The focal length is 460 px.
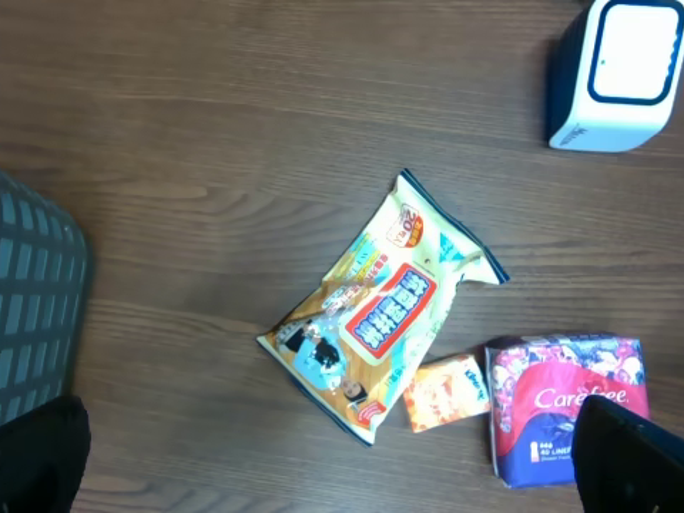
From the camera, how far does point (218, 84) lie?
0.463 metres

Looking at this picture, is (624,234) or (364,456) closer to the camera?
(364,456)

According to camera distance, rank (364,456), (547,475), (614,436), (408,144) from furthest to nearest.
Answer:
(408,144)
(364,456)
(547,475)
(614,436)

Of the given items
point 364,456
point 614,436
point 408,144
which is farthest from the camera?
point 408,144

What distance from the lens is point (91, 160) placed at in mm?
448

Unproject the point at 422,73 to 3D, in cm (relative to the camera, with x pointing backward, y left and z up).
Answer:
(-47.6, -8.2, 18.7)

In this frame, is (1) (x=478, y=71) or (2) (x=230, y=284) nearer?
(2) (x=230, y=284)

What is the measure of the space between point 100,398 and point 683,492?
1.529ft

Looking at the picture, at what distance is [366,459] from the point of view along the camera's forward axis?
0.436m

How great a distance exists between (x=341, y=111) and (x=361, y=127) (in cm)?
2.6

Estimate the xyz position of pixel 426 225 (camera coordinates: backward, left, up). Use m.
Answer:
(-0.422, -0.076, 0.028)

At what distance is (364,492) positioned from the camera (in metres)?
0.433

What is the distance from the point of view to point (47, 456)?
0.073 meters

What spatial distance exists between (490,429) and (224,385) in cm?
24.7

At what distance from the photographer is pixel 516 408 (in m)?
0.394

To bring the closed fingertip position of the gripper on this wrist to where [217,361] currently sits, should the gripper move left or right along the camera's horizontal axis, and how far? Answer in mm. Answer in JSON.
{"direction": "left", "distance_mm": 114}

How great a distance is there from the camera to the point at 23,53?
1.491 ft

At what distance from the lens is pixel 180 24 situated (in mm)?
467

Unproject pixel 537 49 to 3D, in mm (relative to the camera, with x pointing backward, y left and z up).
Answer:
(-486, -203, 215)

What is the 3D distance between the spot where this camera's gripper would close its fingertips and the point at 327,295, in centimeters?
33.0

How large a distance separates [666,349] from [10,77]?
70.9 centimetres

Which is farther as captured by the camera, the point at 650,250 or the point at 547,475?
the point at 650,250

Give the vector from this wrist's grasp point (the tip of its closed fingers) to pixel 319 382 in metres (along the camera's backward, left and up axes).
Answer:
(-0.305, 0.014, -0.075)

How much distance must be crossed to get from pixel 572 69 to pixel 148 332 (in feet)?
1.525

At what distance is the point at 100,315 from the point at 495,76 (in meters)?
0.461

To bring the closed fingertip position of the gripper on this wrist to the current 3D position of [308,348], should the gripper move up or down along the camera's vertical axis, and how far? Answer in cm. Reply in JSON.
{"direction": "down", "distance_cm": 4.6}

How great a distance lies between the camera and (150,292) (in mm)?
439
